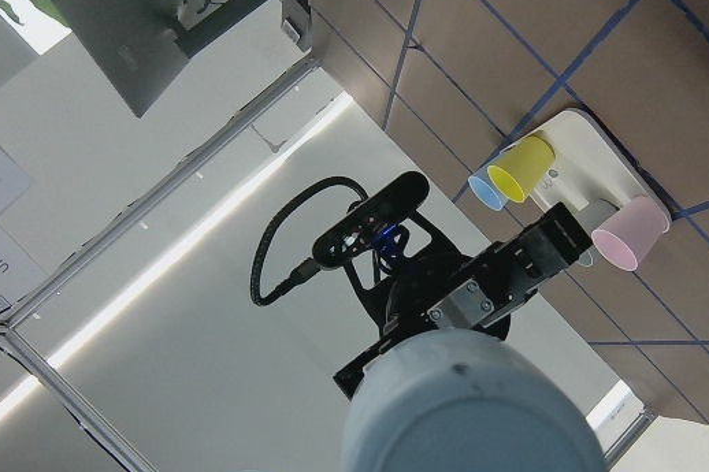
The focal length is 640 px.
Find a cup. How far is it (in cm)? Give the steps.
Pixel: (515, 173)
Edges: (499, 189), (546, 142)
Size in the image = √((546 - 499)² + (189 - 142)²) = 66 px
True size ≈ 10.2 cm
Depth = focal length × true size / size in the image = 640 × 10.2 / 66 = 98.9 cm
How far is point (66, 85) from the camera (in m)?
2.574
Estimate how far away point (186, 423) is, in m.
2.558
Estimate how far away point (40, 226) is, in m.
2.521
